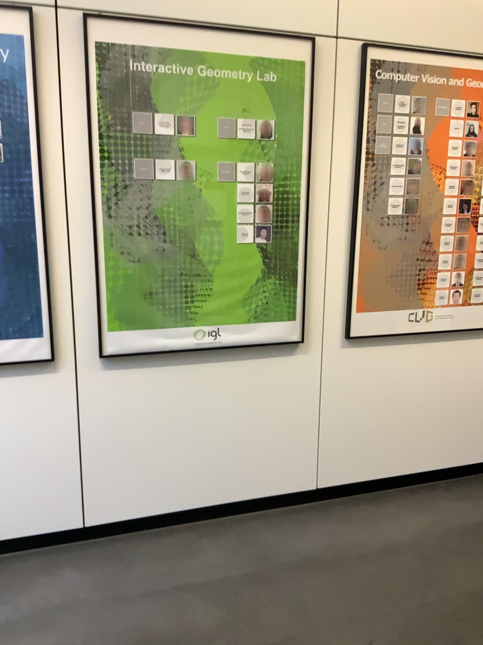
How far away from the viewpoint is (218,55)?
2111 mm

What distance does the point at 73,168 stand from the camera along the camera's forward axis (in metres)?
2.04

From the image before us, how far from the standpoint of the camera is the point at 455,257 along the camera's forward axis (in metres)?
2.63

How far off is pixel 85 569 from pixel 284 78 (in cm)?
215

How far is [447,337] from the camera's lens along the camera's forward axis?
274 cm

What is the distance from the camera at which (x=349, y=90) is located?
2.32 metres

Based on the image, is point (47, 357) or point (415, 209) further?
point (415, 209)

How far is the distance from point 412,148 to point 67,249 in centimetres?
158

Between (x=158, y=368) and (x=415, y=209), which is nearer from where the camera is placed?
(x=158, y=368)

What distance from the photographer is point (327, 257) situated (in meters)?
2.46

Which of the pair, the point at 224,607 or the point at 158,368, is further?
the point at 158,368

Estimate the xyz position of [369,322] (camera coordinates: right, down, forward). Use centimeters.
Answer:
(62, 3, 258)

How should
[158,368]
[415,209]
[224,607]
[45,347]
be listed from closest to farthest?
1. [224,607]
2. [45,347]
3. [158,368]
4. [415,209]

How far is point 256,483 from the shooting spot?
2.59m

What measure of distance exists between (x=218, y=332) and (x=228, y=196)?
1.90 feet

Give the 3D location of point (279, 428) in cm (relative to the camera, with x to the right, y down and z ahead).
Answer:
(18, 54, 256)

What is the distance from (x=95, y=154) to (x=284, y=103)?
80 cm

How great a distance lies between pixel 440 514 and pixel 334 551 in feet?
2.06

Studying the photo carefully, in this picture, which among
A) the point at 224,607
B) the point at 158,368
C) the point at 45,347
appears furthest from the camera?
the point at 158,368

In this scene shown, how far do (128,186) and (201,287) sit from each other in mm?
503

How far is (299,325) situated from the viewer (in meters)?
2.46

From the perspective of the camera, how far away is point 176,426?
7.88 feet

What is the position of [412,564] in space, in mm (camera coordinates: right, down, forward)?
(713, 1030, 2229)
